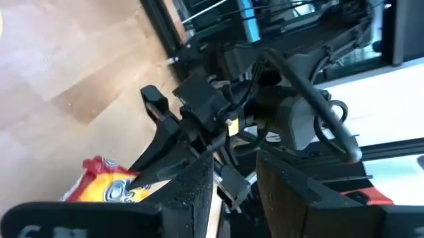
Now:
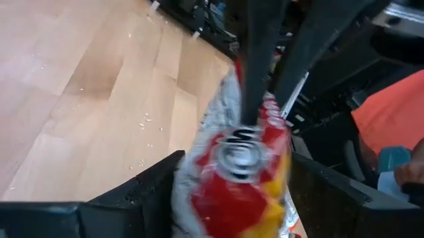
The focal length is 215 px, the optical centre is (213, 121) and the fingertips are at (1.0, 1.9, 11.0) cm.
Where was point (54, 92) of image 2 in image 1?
[43, 97]
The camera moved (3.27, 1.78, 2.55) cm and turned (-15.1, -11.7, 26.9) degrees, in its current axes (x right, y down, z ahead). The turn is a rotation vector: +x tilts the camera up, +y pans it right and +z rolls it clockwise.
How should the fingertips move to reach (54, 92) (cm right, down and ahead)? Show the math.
Match in image 1: (43, 97)
Lens distortion: small
Without the rotation = (43, 97) rotated by (15.1, 11.7, -26.9) degrees = (96, 109)
Parallax in x = 96 - 54 = 42 px
Pixels from centre = 96 - 213 = -117 px
Depth = (focal length · move right - pixels from centre · move ahead) / parallax = (215 · 3.27 - (-117) · 2.55) / 42 = (703.05 - (-298.35)) / 42 = 1001.4 / 42 = 23.8 cm
Right of the camera ≈ -17.9 cm
Down from the camera ≈ -3.2 cm
From the fingertips = (right, down, depth) - fingertips = (-17.9, -3.2, 23.8) - (1.0, 1.9, 11.0) = (-18.9, -5.1, 12.8) cm
Between the fingers? no
